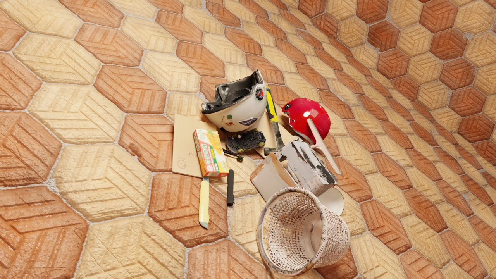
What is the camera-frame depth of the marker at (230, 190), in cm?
106.5
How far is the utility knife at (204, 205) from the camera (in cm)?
99.1
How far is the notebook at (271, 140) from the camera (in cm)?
129.3
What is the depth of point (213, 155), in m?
1.065
